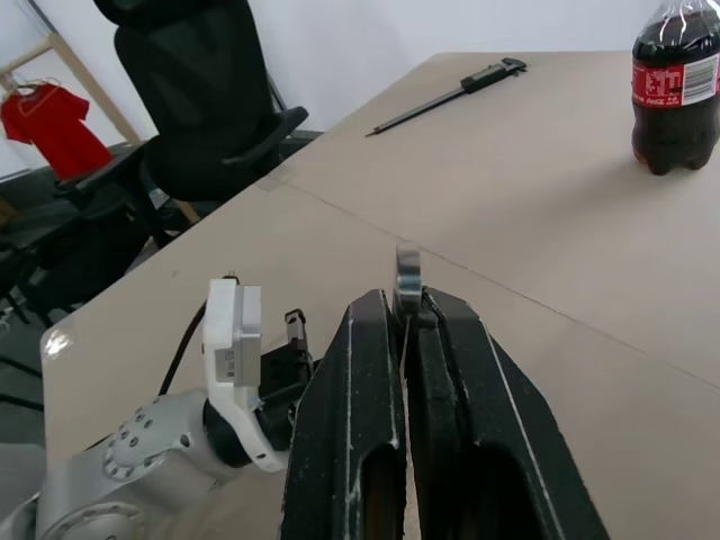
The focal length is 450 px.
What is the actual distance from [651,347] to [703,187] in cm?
16.8

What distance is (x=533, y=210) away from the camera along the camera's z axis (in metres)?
0.406

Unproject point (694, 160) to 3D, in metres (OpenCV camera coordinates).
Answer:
(0.268, -0.086, 0.350)

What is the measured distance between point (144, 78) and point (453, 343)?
1356 mm

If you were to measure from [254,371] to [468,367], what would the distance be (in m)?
0.168

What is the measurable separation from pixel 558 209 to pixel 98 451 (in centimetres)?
39.0

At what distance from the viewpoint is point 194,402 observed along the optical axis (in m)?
0.250

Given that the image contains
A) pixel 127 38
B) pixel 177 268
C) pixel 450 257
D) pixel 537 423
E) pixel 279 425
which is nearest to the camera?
pixel 537 423

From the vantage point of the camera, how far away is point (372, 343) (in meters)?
0.071

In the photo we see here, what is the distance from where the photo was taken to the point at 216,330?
20.3 cm

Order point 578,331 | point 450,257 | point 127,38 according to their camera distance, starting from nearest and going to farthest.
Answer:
point 578,331 → point 450,257 → point 127,38

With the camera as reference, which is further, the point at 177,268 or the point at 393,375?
the point at 177,268

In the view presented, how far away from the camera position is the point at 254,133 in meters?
1.079

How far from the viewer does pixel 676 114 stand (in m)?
0.332

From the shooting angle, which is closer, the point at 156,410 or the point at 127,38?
the point at 156,410

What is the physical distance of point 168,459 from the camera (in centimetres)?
23.1

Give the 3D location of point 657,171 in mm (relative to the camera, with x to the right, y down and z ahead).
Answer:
(256, -83, 376)

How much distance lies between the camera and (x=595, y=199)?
389mm

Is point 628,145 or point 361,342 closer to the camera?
point 361,342

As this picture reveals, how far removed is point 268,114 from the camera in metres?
1.088

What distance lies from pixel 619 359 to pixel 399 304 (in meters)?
0.256

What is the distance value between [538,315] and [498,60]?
20.87 inches

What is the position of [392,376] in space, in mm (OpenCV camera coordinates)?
(5, 16, 65)
